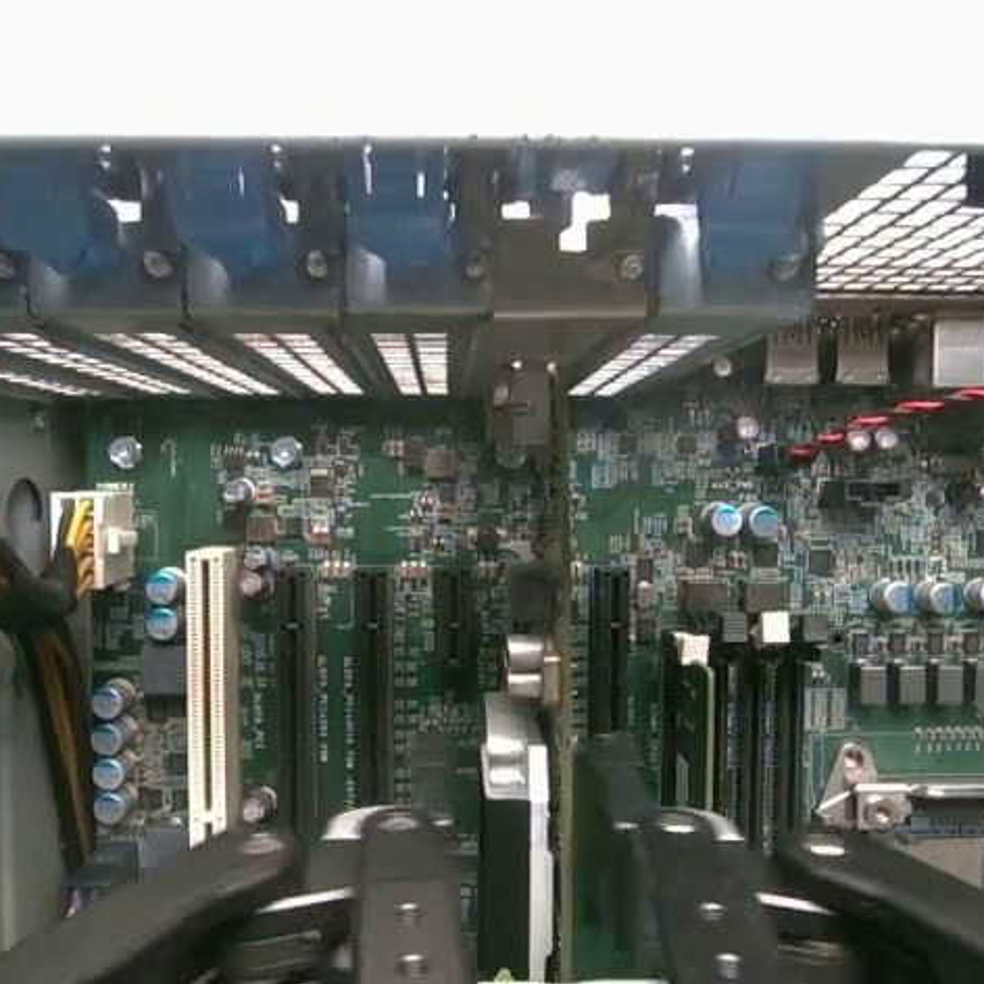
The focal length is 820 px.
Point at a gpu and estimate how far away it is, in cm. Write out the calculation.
Position in the image: (518, 803)
Edge pixels: (480, 837), (549, 837)
Size in pixels = 549 − 480 = 69 px
True size ≈ 1.2 cm
Distance = focal length × true size ÷ size in pixels = 820 × 1.2 ÷ 69 = 14.3 cm
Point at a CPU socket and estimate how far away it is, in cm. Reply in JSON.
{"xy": [960, 803], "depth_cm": 21.8}
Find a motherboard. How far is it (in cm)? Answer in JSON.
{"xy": [395, 501], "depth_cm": 21.5}
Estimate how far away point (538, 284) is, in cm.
10.7
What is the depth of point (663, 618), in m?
0.218
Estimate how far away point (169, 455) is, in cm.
21.4
